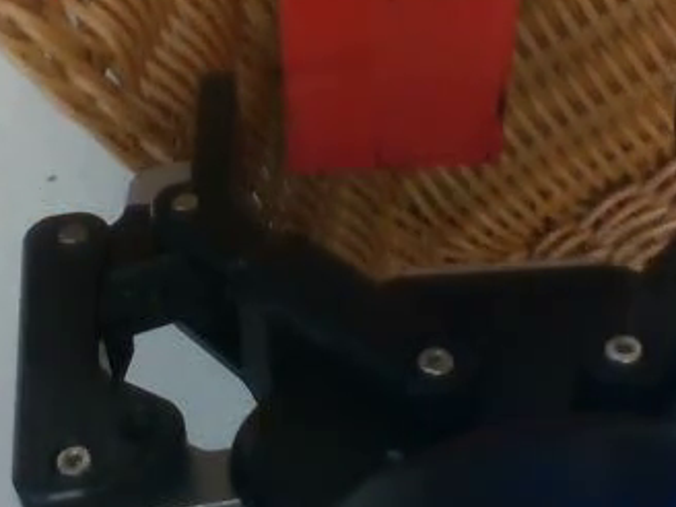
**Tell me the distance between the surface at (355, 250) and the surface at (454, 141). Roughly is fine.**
Around 7 centimetres.

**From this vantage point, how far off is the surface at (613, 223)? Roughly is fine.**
37 centimetres from the camera.

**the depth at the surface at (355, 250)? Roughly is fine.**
Its depth is about 34 centimetres.

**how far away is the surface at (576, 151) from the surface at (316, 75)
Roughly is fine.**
Estimated: 12 centimetres.

